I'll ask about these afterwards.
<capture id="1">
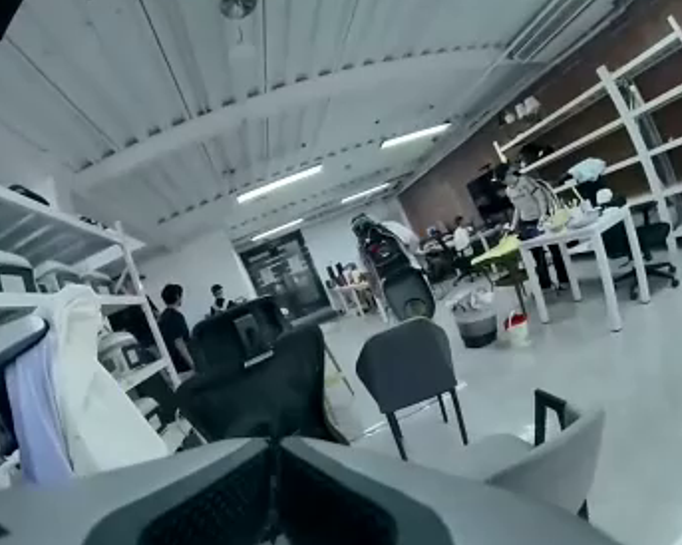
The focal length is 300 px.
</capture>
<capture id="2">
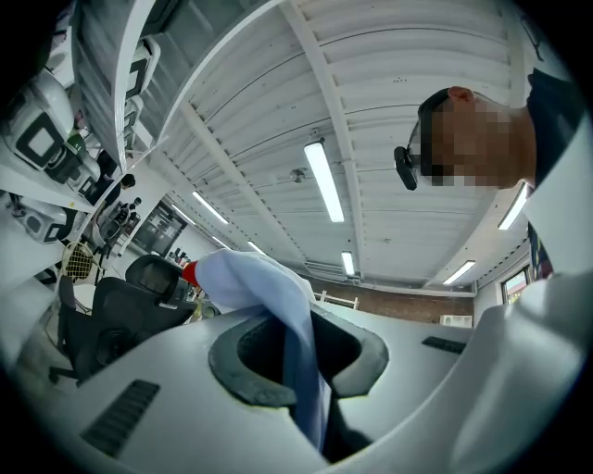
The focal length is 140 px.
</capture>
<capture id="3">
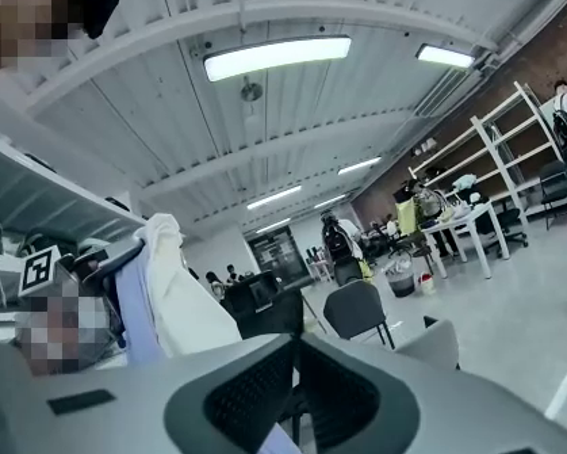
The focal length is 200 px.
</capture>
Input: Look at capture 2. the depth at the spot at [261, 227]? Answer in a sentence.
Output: I'd say 13.4ft.
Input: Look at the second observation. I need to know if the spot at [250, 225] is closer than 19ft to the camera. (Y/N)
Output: Y
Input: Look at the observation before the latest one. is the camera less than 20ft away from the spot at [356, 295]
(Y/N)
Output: Y
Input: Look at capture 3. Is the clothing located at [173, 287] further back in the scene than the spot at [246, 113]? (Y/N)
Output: N
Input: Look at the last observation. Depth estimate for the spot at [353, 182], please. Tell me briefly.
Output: 16.7ft from the camera.
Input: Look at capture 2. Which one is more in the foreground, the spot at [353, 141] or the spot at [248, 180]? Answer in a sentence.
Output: The spot at [353, 141] is nearer the lens.
